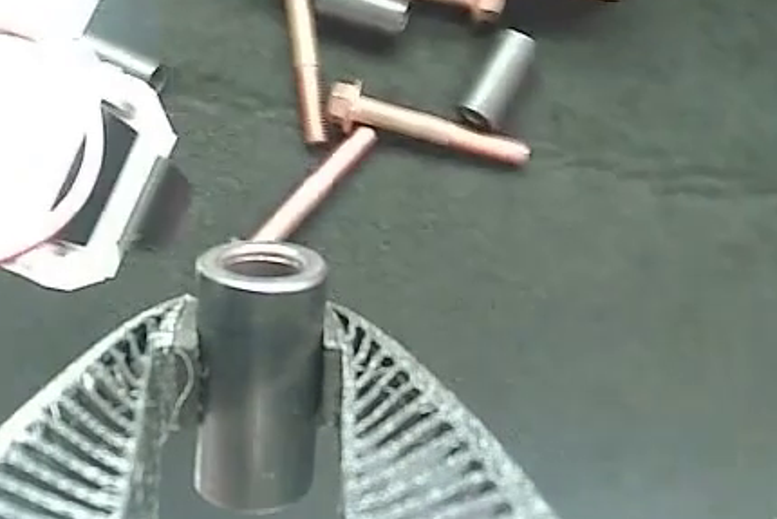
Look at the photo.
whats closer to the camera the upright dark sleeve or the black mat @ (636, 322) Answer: upright dark sleeve
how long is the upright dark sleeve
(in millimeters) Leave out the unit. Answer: 41
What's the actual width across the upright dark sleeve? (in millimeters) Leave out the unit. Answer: 17
